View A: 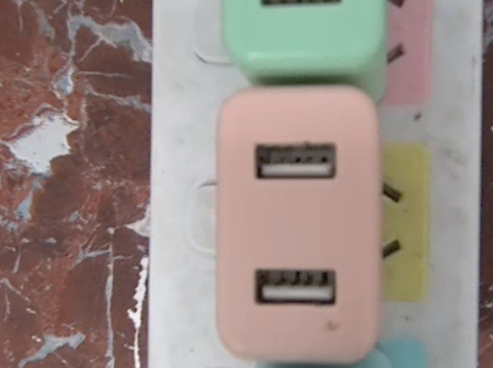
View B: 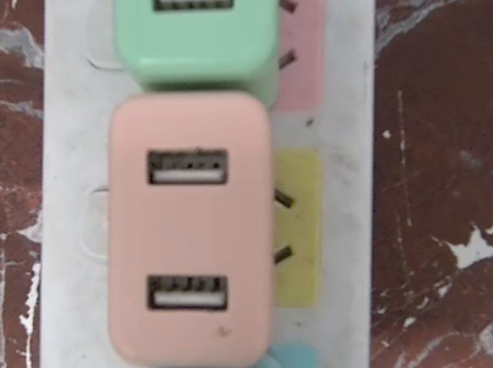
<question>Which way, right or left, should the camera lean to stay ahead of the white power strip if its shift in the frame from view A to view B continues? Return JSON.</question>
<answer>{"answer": "left"}</answer>
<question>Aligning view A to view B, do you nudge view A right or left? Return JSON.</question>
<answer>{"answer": "left"}</answer>
